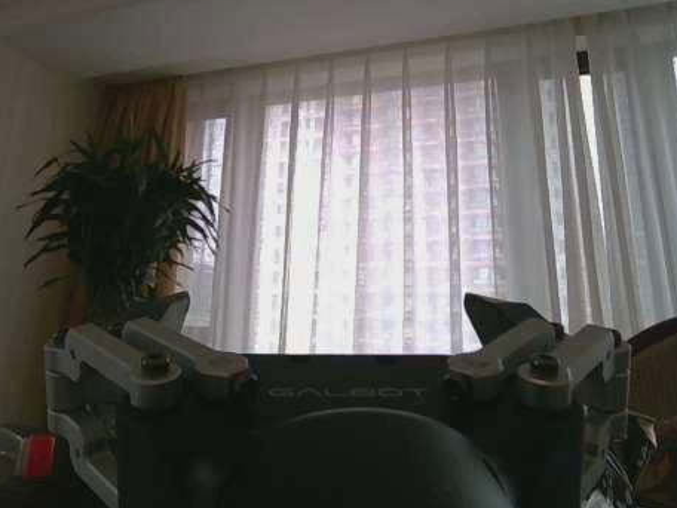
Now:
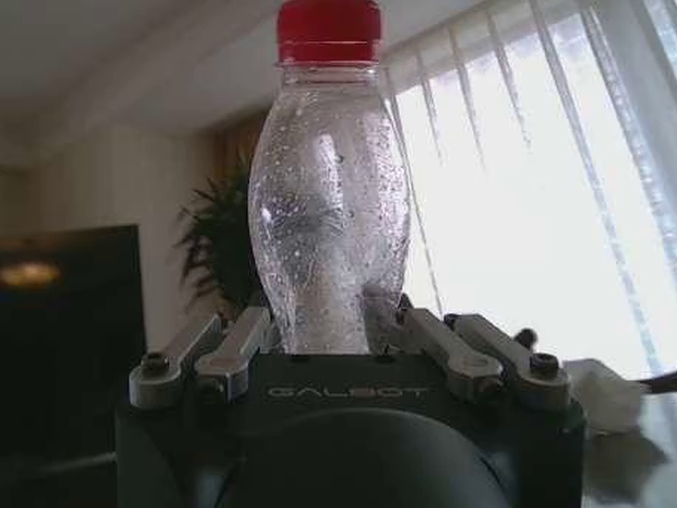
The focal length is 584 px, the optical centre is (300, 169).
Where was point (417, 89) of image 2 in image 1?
[321, 103]
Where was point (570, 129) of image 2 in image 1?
[447, 184]
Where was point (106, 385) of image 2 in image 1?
out of view
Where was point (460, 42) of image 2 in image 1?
[374, 72]
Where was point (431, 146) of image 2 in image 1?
[318, 161]
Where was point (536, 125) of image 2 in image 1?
[418, 171]
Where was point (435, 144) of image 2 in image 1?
[323, 161]
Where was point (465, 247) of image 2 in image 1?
[323, 266]
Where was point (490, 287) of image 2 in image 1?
[335, 310]
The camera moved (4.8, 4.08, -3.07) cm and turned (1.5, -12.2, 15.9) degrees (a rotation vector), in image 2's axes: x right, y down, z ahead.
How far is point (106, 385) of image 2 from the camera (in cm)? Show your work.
Same point in image 1: out of view, so can't triangulate
Estimated depth ≈ 232.3 cm
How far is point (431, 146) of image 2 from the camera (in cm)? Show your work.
Same point in image 1: (318, 161)
Lens distortion: small
Corrected for the turn = (318, 161) rotated by (-1.5, 12.2, -15.9) degrees = (443, 154)
Parallax in x = 443 - 431 = 12 px
Pixels from centre = 443 - 300 = 143 px
Depth = (focal length × move right - pixels from centre × move ahead) / parallax = (584 × 4.8 - 143 × (-3.07)) / 12 = (2803.2 - (-439.01)) / 12 = 3242.21 / 12 = 270.2 cm
